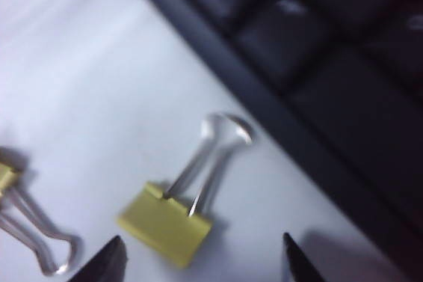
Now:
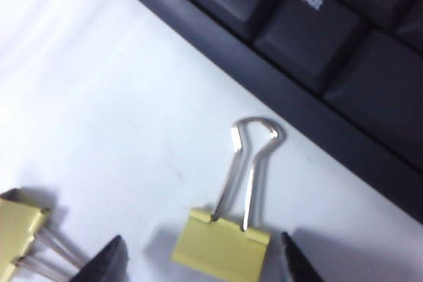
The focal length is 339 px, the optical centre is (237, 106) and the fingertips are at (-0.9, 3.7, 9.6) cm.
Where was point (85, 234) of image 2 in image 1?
[51, 199]
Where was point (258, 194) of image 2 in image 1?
[213, 185]
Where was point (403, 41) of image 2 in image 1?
[367, 55]
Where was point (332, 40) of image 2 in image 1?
[303, 45]
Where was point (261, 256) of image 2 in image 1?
[199, 241]
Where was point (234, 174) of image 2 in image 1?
[195, 162]
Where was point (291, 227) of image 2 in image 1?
[235, 220]
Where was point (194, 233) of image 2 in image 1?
[144, 206]
